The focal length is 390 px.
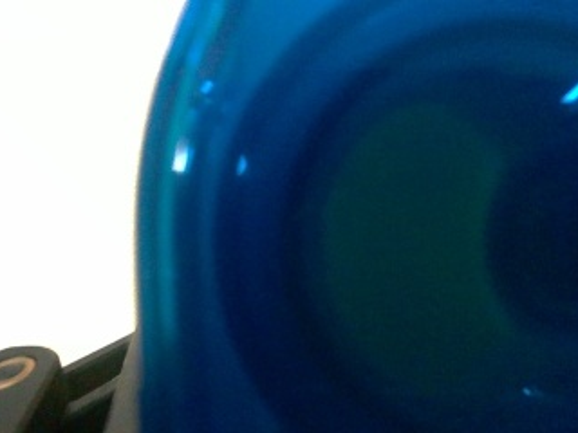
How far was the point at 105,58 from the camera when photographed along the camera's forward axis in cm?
25.1

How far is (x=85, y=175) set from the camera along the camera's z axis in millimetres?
237

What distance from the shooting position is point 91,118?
0.24 meters

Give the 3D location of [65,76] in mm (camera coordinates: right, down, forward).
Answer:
(-140, -88, 251)

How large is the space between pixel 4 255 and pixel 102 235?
5.9 centimetres

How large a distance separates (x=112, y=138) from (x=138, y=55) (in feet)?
0.18

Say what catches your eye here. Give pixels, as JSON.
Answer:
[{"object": "blue translucent container", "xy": [428, 237]}]

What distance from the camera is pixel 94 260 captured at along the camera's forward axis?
22.7 centimetres

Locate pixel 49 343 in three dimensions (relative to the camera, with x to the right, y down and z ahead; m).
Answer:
(-0.132, 0.070, 0.221)

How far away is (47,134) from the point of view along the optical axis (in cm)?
24.5

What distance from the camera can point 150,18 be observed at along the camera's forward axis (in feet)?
0.83

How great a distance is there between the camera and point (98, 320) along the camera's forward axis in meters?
0.22

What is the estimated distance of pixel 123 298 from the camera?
0.727ft
